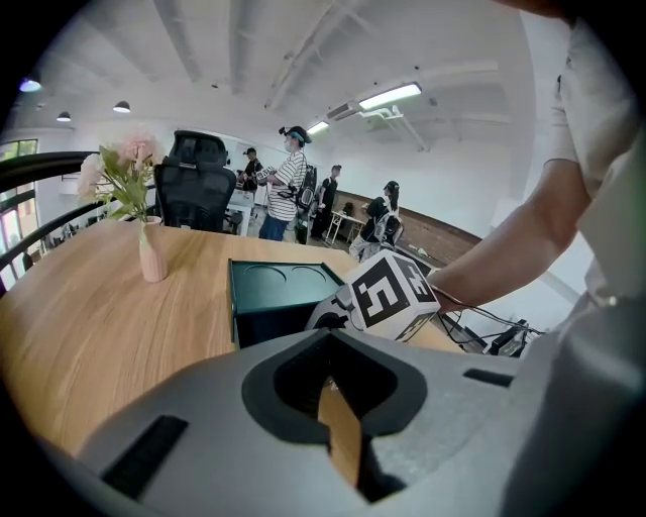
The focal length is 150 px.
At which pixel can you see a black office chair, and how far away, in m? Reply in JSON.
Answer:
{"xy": [197, 187], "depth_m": 0.642}

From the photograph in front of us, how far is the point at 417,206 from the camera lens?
2775 millimetres

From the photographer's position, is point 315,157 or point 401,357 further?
point 315,157

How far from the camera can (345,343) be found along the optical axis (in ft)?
0.280

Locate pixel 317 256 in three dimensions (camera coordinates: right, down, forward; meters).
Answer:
(-0.031, 0.006, 0.668)

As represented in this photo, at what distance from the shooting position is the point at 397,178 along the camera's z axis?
123.75 inches

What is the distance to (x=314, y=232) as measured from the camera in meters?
4.019

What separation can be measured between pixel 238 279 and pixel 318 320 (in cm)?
15.8

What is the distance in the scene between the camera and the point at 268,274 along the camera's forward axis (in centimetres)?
30.0

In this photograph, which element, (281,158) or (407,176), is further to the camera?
(281,158)

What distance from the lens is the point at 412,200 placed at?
2.861 metres

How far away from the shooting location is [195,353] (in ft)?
0.522

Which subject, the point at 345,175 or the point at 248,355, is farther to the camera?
the point at 345,175

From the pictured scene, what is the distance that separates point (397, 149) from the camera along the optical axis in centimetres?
308.9

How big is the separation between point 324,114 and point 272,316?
17.790 feet

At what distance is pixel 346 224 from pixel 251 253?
429.6 cm

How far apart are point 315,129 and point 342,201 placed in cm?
237.0

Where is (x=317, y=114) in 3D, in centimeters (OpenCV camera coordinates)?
(-21.7, -441.7, 375.6)
